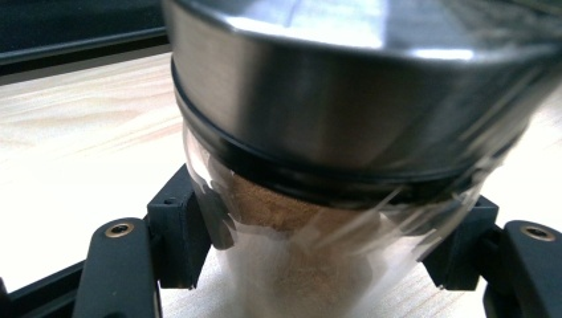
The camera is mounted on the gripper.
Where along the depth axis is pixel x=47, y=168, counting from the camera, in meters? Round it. 0.15 m
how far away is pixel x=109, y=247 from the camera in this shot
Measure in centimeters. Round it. 6 cm
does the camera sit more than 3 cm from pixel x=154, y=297 yep
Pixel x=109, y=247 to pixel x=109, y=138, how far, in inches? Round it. 5 in
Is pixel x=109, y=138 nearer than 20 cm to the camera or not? yep
